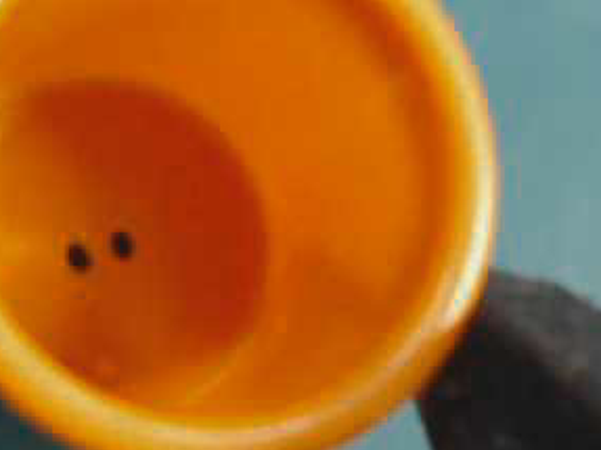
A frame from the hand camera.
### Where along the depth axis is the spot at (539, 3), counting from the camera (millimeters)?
around 231 mm

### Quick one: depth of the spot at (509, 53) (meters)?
around 0.227 m

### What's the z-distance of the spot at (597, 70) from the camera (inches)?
around 9.2 in

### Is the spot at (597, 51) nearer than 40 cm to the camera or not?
yep

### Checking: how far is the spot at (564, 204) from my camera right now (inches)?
around 8.9 in

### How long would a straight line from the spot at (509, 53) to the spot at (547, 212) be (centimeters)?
around 2.7 cm

